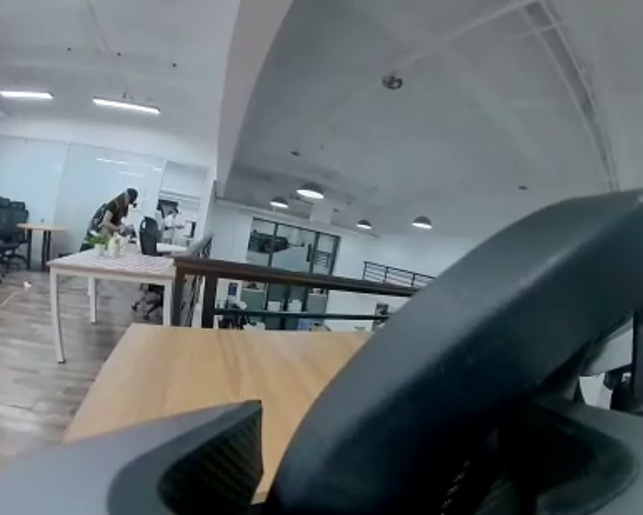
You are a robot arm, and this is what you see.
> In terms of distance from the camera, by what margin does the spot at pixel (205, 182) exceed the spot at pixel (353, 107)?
That's about 5.8 feet.
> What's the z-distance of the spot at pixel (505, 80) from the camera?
About 6.7 feet from the camera.
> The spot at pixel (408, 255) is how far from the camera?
Its depth is about 24.2 feet.
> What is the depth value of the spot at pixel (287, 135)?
It's about 16.0 feet away.
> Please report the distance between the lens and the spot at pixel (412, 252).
Roughly 24.2 feet from the viewpoint.
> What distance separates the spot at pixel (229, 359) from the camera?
The depth is 2.7 feet.
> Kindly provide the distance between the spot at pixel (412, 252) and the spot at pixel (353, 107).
Best guess: 16.3 feet.
